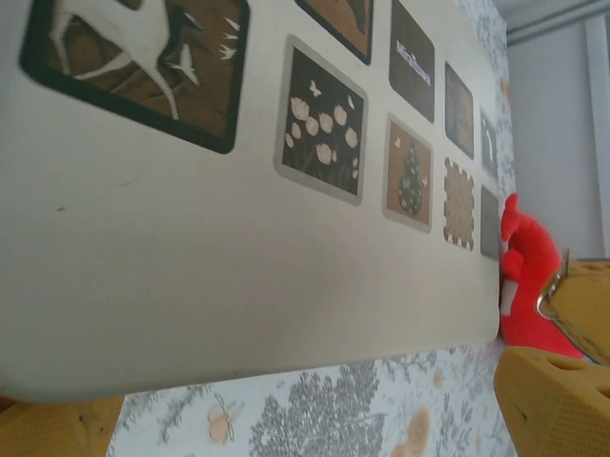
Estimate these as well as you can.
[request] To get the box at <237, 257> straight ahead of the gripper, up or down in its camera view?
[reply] up
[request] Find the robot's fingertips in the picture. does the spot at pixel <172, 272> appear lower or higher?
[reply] higher
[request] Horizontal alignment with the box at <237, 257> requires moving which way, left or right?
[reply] left
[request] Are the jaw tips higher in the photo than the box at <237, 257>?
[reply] no
